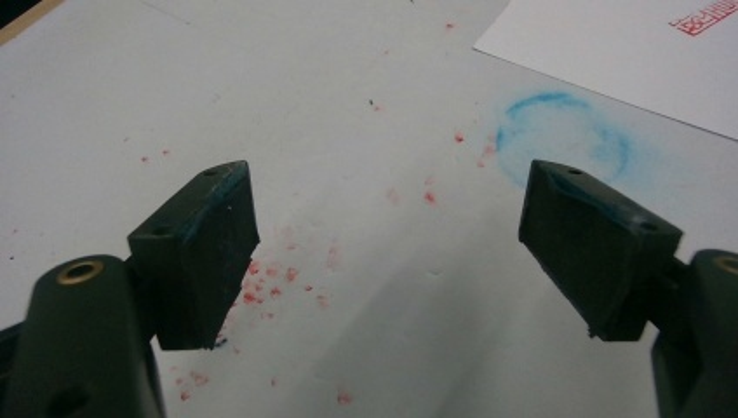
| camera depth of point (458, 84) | 16.8 cm |
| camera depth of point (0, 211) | 19.8 cm |
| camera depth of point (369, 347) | 12.3 cm |
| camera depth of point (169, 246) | 7.2 cm |
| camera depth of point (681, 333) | 6.5 cm |
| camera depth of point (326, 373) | 12.2 cm |
